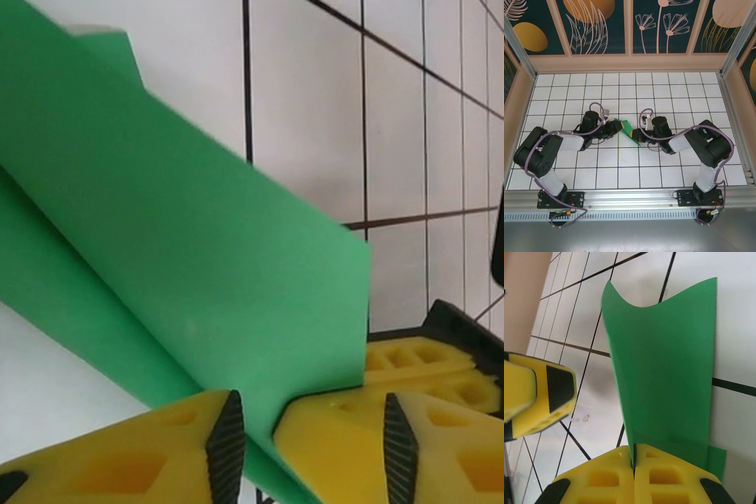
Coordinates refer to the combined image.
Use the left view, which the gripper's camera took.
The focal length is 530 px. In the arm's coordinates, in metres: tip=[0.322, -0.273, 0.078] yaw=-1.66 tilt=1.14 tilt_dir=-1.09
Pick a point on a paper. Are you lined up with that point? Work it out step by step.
Paper: pixel (147, 246)
Going straight down, the gripper lands at: (64, 371)
Gap right in the picture ≈ -0.005 m (as if seen from straight overhead; perspective puts the point's pixel right of the landing spot)
Gap up in the picture ≈ 0.031 m
Picture right, in the arm's axes = (cos(yaw), sin(yaw)) = (cos(-1.66), sin(-1.66)) = (-0.089, -0.996)
Picture up, in the arm's axes = (-sin(yaw), cos(yaw)) = (0.996, -0.089)
Move = gap right · picture right + gap up · picture up = -0.005 · (-0.089, -0.996) + 0.031 · (0.996, -0.089) = (0.031, 0.002) m
Target = tip + move = (0.322, -0.273) + (0.031, 0.002) = (0.353, -0.271) m
Length of the move = √(0.031² + 0.002²) = 0.031 m
Lined up (within 0.02 m)? 0.031 ≥ 0.02, so no
